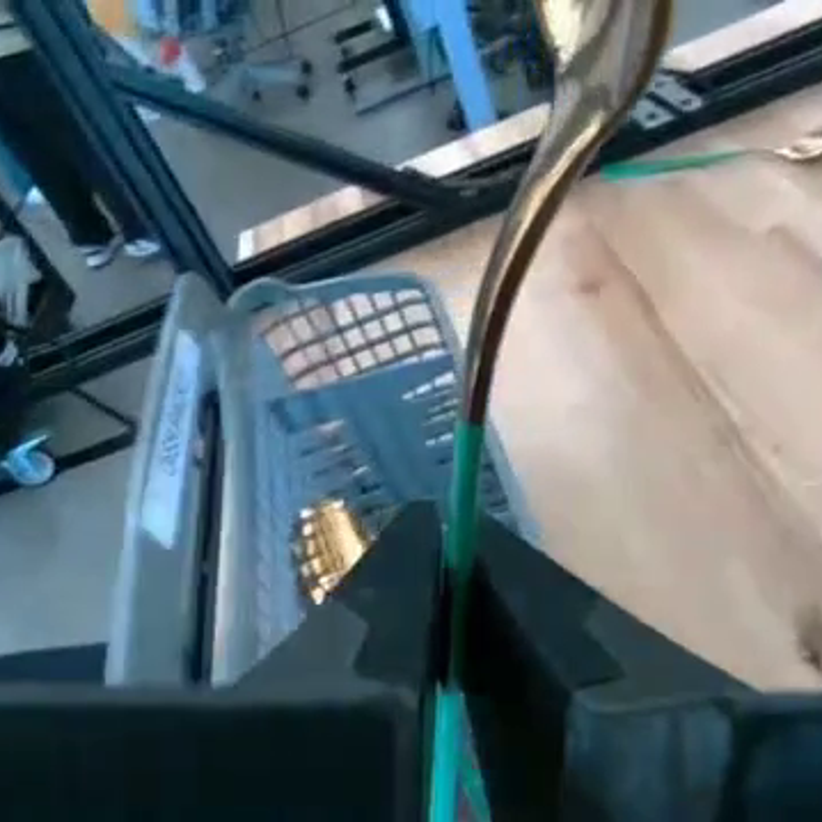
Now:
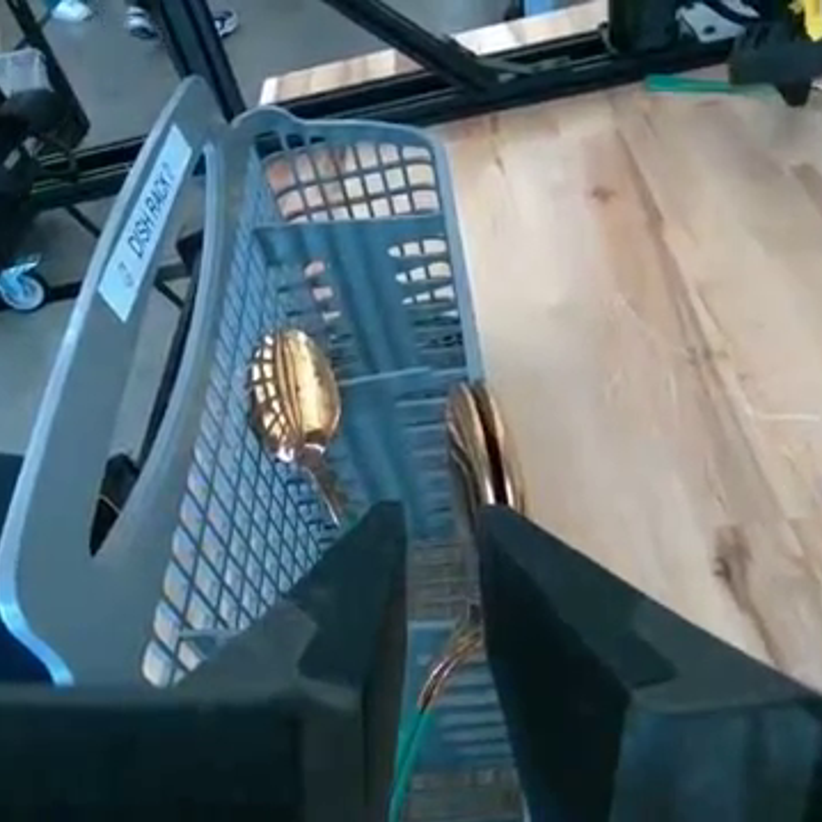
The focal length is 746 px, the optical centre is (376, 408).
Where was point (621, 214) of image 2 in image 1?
[613, 305]
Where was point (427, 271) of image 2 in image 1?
[444, 409]
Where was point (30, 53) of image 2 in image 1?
[10, 242]
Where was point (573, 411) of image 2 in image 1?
[614, 512]
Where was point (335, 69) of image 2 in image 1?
[304, 214]
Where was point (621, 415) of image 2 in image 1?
[664, 508]
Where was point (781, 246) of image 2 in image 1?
[776, 307]
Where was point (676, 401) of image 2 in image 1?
[715, 484]
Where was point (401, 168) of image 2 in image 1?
[397, 311]
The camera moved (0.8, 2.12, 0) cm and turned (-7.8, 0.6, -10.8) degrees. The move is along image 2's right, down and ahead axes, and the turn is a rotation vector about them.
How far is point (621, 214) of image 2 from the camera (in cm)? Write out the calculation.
In image 1: (613, 305)
Lens distortion: small
With the camera's turn undone = (613, 305) rotated by (7.8, -0.6, 10.8) degrees = (635, 247)
Parallax in y = 247 - 214 = 33 px
Pixels from centre = 247 - 408 = -161 px
Depth = (focal length * move down - pixels from centre * move ahead) / parallax = (746 * 2.12 - (-161) * 0) / 33 = (1581.52 - 0) / 33 = 1581.52 / 33 = 47.9 cm
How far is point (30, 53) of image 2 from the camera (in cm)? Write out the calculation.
In image 1: (10, 242)
Lens distortion: small
With the camera's turn undone = (10, 242) rotated by (7.8, -0.6, 10.8) degrees = (32, 59)
Parallax in y = 59 - 53 = 6 px, too small to triangulate
Depth ~ 211.2 cm
